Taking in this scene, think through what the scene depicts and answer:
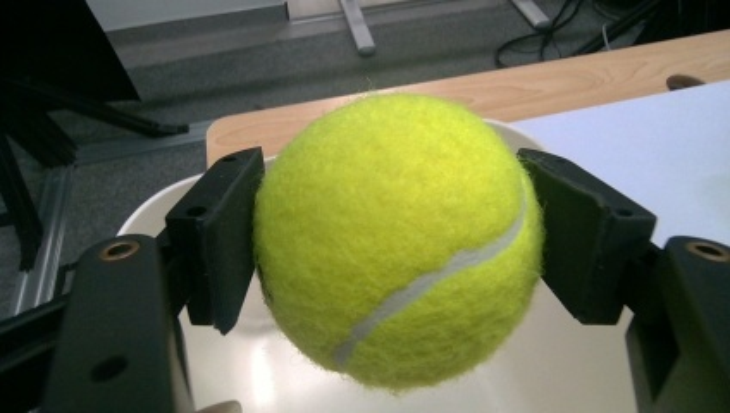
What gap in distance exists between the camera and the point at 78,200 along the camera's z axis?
110.9 cm

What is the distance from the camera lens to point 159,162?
3.943 ft

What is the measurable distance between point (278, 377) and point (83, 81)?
129.3 cm

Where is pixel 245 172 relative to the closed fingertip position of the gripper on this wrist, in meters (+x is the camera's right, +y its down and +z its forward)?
(-0.034, -0.003, -0.017)

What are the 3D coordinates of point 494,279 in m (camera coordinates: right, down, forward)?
(0.021, 0.012, 0.060)

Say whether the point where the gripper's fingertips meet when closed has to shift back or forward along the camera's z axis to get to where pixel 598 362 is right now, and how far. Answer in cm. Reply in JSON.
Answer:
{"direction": "forward", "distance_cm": 6.9}

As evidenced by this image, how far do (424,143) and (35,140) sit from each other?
55.62 inches

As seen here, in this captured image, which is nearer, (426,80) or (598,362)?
(598,362)

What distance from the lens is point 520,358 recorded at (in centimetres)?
22.9

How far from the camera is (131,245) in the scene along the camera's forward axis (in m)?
0.074

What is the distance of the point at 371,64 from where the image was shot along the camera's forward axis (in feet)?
4.828

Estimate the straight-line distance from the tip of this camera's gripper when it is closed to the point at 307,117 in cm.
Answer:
31.2

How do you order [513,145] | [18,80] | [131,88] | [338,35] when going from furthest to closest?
1. [338,35]
2. [131,88]
3. [18,80]
4. [513,145]

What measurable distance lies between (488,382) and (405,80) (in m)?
1.327

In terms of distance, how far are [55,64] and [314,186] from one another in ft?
4.596

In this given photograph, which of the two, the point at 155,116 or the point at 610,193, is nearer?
the point at 610,193

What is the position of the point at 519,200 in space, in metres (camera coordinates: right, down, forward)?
(0.027, -0.001, 0.065)

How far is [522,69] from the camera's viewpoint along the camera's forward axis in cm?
45.2

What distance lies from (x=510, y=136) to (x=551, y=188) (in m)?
0.082

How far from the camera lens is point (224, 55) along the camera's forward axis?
58.44 inches

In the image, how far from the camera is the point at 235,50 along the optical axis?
150.2 cm

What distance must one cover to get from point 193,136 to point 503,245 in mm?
1372

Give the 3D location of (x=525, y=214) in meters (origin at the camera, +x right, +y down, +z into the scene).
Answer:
(0.029, 0.001, 0.067)

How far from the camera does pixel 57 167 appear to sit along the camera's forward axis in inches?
45.53

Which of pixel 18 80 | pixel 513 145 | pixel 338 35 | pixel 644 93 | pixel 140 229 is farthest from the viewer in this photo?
pixel 338 35

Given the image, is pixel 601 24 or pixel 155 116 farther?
pixel 601 24

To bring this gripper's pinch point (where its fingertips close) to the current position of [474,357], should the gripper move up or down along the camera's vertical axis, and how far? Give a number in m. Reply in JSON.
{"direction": "down", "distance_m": 0.032}
